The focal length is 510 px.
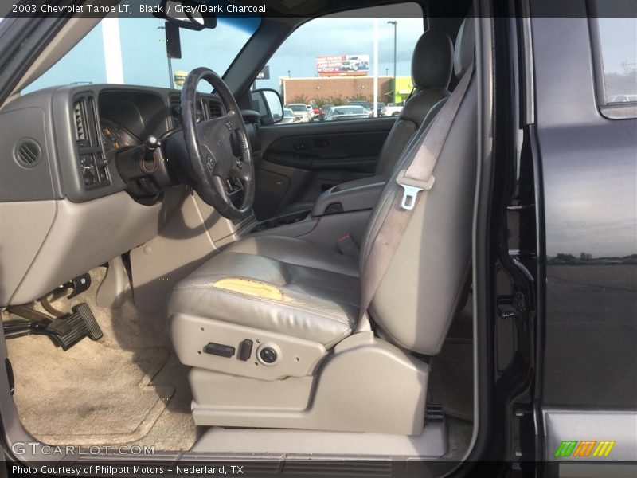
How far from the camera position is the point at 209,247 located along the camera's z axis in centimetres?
222

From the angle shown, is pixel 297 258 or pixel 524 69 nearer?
pixel 524 69

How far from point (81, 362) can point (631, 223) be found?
1917 mm

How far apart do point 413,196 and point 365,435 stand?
640 millimetres

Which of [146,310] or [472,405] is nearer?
[472,405]

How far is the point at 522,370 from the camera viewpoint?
1066 millimetres

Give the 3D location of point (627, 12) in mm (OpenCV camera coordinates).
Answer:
(600, -439, 996)

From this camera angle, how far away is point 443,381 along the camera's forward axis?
1.63m

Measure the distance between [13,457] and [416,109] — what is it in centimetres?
216

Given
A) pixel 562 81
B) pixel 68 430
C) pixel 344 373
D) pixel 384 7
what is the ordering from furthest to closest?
1. pixel 384 7
2. pixel 68 430
3. pixel 344 373
4. pixel 562 81

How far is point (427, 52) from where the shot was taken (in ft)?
8.14

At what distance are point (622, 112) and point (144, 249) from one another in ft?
6.03

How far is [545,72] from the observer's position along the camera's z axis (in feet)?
3.34

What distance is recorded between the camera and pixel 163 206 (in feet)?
6.75

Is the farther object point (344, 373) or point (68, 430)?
point (68, 430)

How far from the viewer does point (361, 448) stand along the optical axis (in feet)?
4.34

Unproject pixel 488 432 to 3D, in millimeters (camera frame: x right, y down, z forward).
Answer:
(386, 440, 1167)

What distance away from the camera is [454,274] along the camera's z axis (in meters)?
1.23

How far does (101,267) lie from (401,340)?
150 centimetres

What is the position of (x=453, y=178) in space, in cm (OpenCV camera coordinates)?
(31, -14, 119)

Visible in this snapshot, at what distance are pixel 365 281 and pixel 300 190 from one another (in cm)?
217

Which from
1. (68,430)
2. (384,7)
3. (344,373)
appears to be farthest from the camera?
(384,7)

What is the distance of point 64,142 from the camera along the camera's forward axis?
4.76 ft
